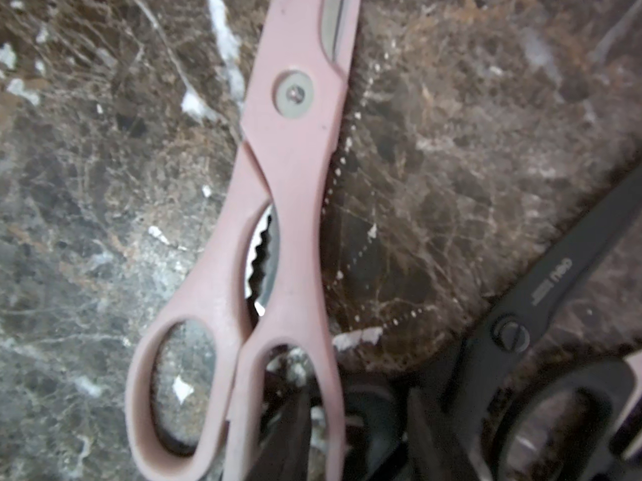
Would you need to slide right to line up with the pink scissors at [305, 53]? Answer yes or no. no
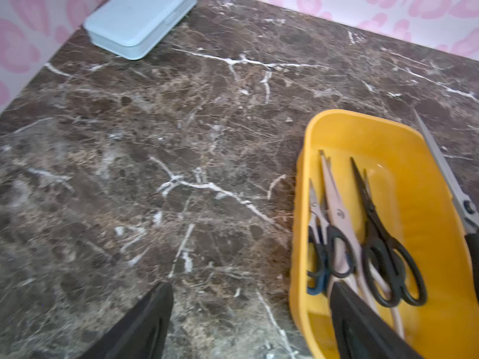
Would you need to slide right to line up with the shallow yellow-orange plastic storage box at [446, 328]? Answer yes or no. yes
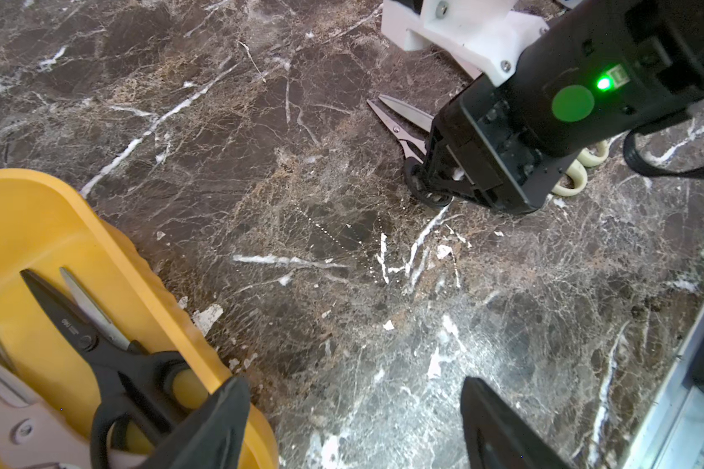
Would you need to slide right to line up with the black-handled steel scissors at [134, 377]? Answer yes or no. no
